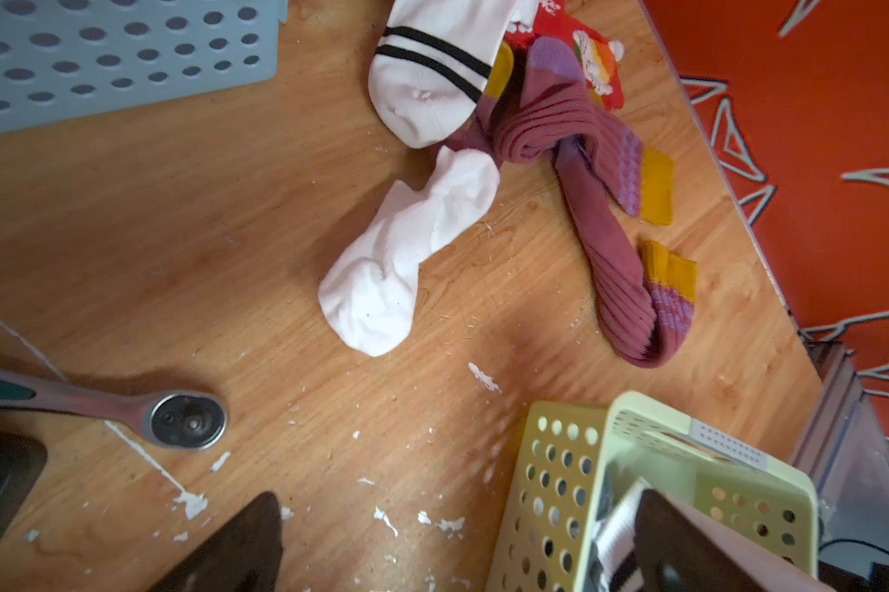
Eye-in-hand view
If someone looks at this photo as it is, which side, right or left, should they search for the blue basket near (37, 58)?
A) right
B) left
B

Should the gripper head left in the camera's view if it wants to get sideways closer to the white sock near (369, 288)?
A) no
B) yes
B

